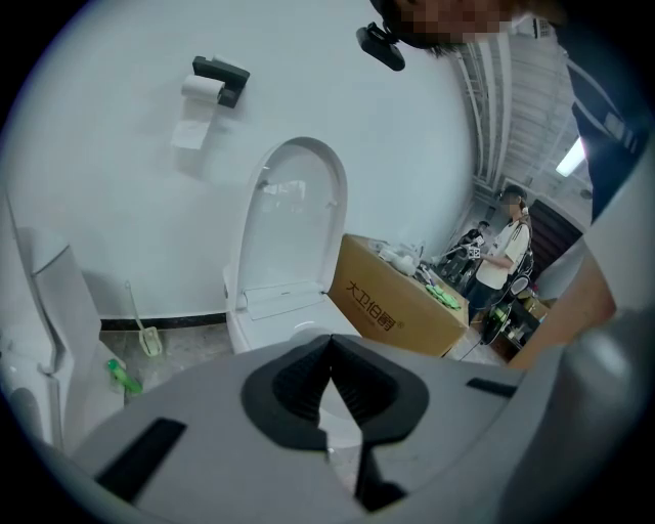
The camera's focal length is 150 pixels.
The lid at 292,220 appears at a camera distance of 462 millimeters.
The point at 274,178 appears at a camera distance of 370 millimeters.
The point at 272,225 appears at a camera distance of 424 millimeters.
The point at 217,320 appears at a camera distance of 725 millimeters.
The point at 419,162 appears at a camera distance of 965 millimeters.
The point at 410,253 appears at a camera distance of 885 millimeters.
